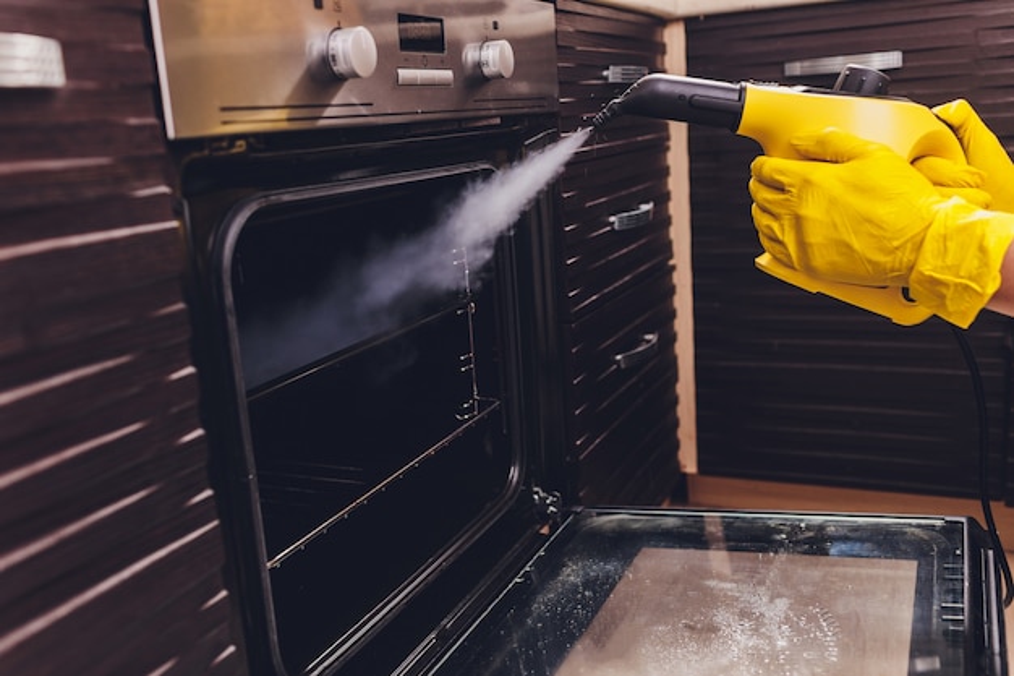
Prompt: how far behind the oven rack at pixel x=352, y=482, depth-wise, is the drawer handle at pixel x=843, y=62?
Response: approx. 49 cm

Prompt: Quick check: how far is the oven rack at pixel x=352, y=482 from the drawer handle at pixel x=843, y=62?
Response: approx. 95 cm

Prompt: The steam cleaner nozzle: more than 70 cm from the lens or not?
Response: yep

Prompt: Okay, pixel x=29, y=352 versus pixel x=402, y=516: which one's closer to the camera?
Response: pixel x=29, y=352

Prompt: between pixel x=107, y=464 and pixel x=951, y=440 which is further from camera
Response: pixel x=951, y=440

